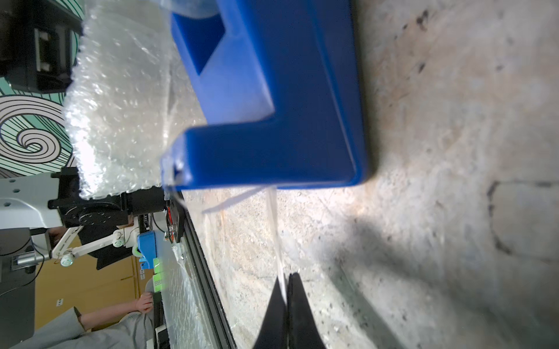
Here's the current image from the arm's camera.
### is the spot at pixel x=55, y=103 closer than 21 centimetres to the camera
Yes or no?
No.

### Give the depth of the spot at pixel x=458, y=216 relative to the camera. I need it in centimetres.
The spot at pixel x=458, y=216 sits 5.9 centimetres from the camera.

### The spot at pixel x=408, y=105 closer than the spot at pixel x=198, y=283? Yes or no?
Yes.

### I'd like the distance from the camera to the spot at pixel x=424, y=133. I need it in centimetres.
The range from the camera to the spot at pixel x=424, y=133 is 6.4 centimetres.

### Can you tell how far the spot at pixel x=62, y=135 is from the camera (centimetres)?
Looking through the camera, the spot at pixel x=62, y=135 is about 50.6 centimetres away.

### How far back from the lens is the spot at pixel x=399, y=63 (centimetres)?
The camera sees the spot at pixel x=399, y=63 at a depth of 6.8 centimetres.

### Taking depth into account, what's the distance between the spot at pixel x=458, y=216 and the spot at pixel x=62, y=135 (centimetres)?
The distance from the spot at pixel x=458, y=216 to the spot at pixel x=62, y=135 is 77.5 centimetres.

